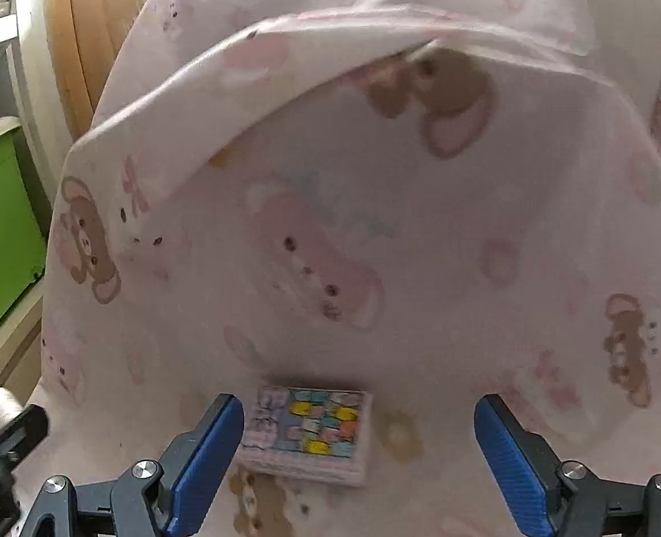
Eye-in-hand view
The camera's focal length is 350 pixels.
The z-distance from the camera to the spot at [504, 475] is 7 centimetres.
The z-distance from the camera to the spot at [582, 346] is 18 centimetres.
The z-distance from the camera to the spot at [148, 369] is 24 centimetres.
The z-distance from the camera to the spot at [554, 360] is 18 centimetres.
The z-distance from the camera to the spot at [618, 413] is 16 centimetres.
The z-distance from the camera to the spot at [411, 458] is 18 centimetres.
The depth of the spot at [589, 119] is 11 centimetres.
